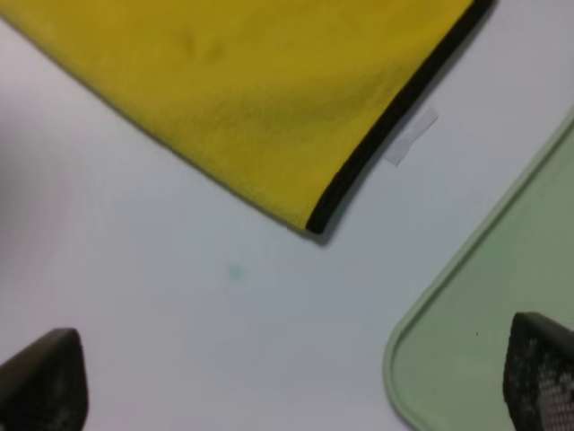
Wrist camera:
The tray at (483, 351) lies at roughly 313 millimeters from the camera.
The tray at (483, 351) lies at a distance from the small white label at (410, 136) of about 129 millimeters.
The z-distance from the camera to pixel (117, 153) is 294 millimeters.
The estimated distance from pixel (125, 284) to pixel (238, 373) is 77 millimeters.
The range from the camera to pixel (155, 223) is 295 millimeters.
